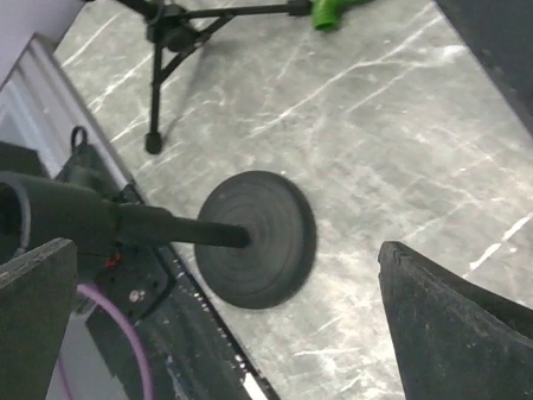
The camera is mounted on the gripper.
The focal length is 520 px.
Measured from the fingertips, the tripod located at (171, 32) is 12.6 in away.
